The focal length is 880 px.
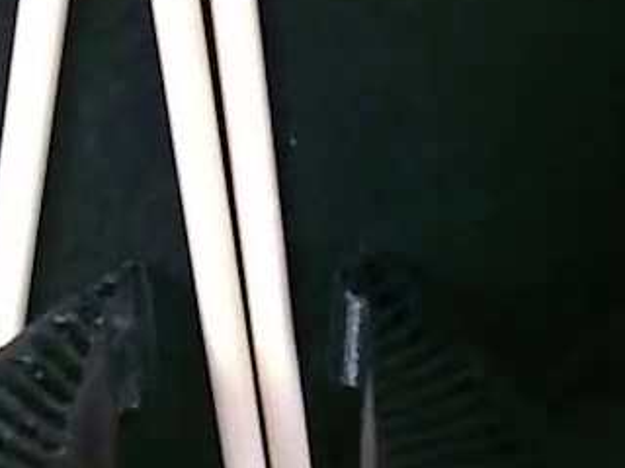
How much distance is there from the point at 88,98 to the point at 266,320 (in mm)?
39

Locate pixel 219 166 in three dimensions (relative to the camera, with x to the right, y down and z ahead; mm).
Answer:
(-12, -9, 117)

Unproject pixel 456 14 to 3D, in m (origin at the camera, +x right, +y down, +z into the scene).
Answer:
(0.019, -0.029, 0.119)

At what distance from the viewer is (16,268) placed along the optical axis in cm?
11.4

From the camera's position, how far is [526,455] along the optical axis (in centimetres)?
9.5

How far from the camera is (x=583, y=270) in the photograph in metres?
0.133

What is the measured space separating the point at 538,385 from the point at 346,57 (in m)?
0.057

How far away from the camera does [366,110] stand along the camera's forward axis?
120mm

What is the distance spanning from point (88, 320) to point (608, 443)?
0.081m

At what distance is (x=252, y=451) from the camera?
12.8 centimetres

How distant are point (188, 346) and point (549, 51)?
0.064 m

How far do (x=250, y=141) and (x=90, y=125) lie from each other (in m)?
0.021

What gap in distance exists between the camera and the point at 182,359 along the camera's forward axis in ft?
0.407

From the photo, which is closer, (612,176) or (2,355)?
(2,355)

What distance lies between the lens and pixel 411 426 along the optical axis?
0.098 meters

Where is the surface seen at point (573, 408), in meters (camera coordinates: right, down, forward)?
(0.038, 0.026, 0.139)

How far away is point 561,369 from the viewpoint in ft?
0.449

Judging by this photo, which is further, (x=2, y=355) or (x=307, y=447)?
(x=307, y=447)

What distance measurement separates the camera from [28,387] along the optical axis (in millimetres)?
101

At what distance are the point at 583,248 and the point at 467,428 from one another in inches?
1.75
